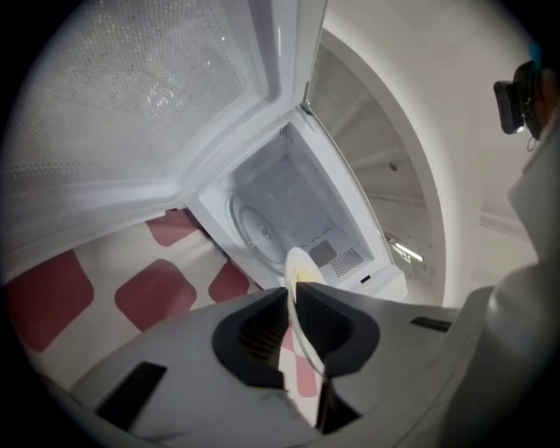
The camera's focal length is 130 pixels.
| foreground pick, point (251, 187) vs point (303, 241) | Point (251, 187). |
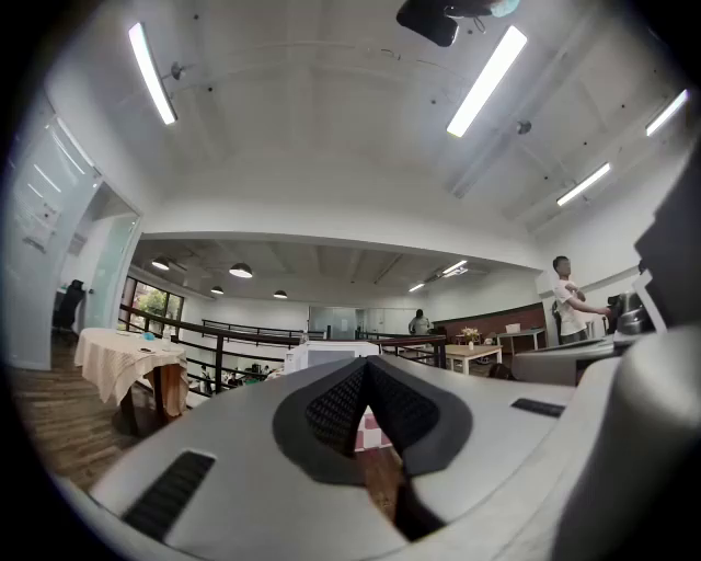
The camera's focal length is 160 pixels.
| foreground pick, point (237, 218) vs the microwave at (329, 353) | The microwave at (329, 353). |
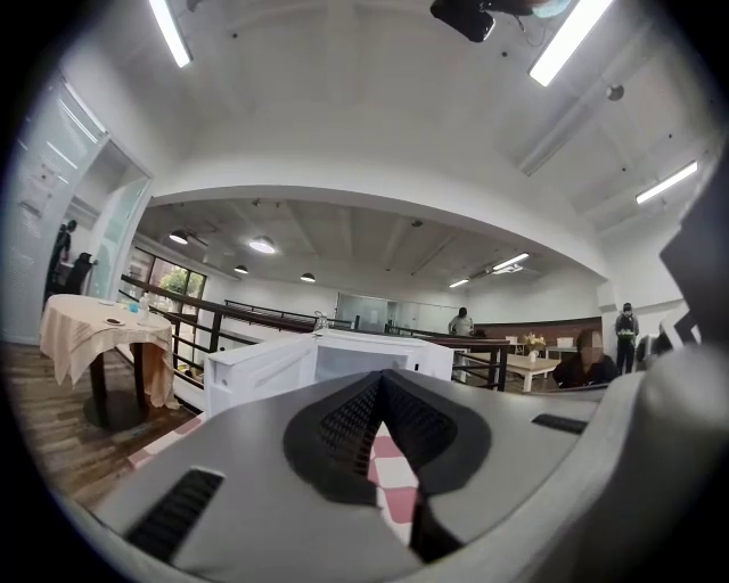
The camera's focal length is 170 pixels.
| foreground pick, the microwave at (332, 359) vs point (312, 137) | The microwave at (332, 359). |
